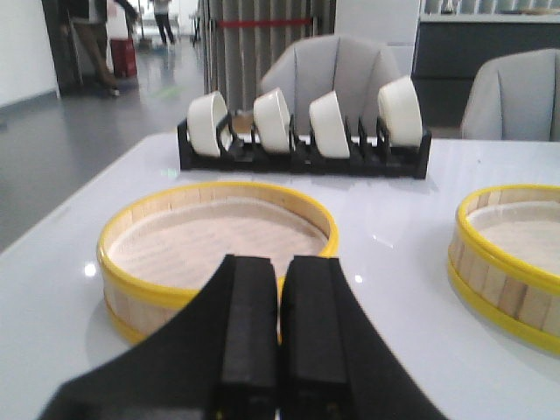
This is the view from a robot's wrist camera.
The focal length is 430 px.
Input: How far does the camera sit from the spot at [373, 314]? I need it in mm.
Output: The depth is 390 mm.
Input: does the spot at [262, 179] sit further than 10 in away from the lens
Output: yep
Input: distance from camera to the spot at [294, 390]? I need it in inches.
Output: It's about 2.8 in away.
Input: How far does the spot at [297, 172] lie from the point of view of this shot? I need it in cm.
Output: Maybe 70.4 cm.
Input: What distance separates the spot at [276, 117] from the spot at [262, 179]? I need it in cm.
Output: Best guess: 10.2 cm.
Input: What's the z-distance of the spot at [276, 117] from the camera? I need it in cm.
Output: About 68.6 cm from the camera.
